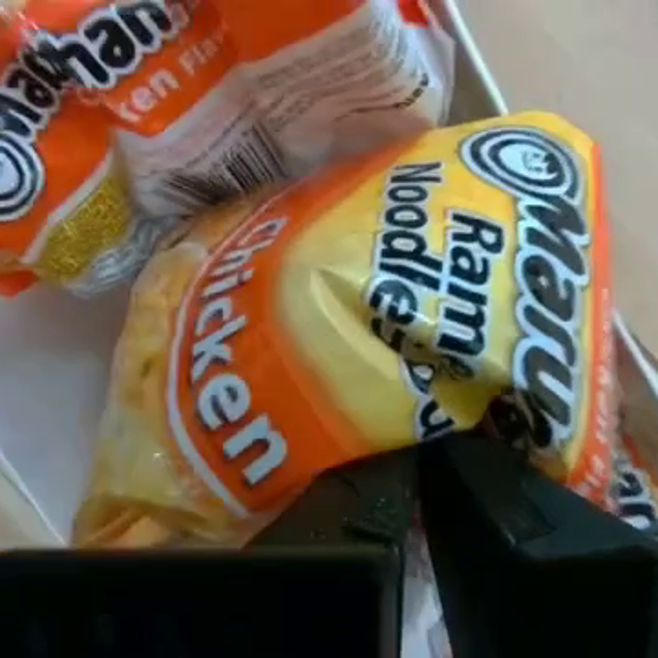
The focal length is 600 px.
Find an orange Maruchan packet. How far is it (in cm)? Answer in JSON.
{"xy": [379, 300], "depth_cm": 7.8}
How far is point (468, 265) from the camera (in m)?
0.084
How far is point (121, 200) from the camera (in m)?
0.108
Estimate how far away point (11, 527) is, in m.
0.237
